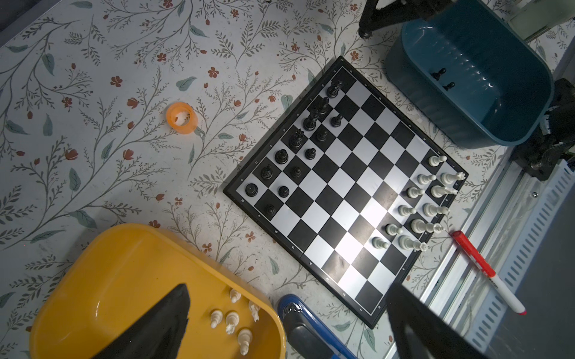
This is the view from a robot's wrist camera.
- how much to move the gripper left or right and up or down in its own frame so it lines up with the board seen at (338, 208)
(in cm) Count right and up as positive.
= [7.9, -8.4]
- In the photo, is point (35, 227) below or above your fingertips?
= Above
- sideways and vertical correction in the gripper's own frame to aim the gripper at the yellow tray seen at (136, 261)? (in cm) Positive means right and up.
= [-20.3, -12.8]
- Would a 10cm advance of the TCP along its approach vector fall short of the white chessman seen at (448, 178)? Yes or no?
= Yes
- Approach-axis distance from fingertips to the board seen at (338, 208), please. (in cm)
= 19.0
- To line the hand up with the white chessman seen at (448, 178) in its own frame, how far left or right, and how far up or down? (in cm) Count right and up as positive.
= [25.9, -5.5]
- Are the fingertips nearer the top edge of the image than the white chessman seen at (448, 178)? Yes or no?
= No
